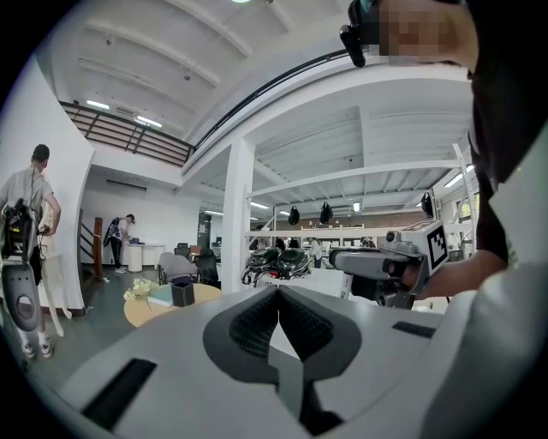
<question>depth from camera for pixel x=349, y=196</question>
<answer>Estimated at 1.306 m.</answer>
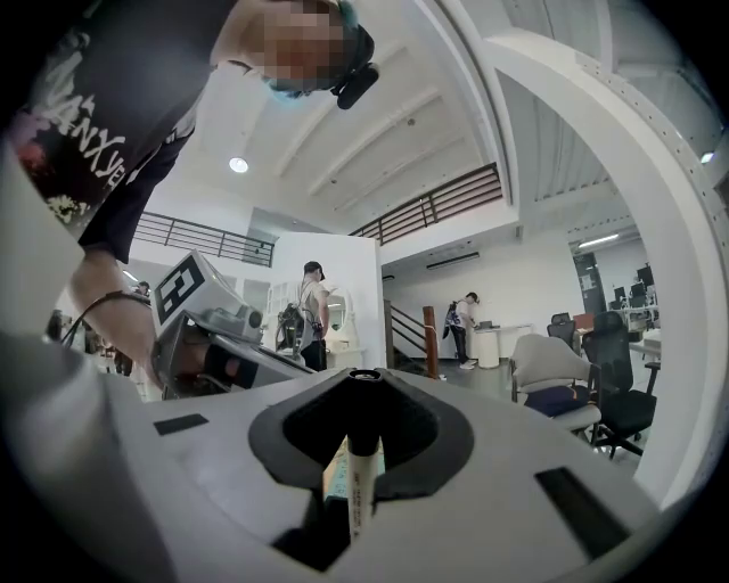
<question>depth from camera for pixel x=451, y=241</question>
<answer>Estimated at 2.869 m.</answer>
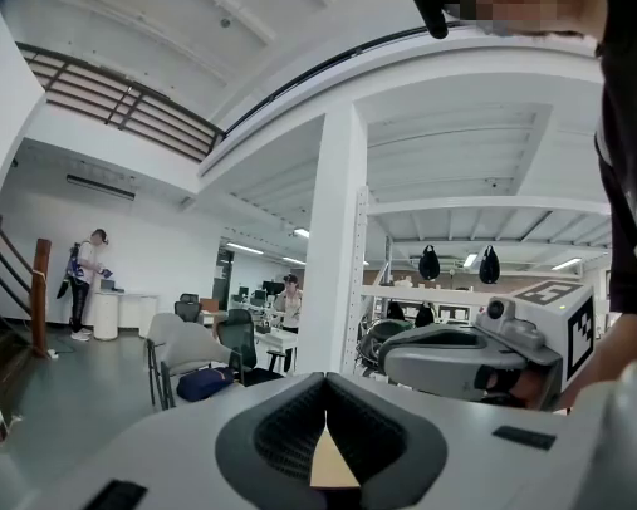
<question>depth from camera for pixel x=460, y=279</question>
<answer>Estimated at 4.457 m.</answer>
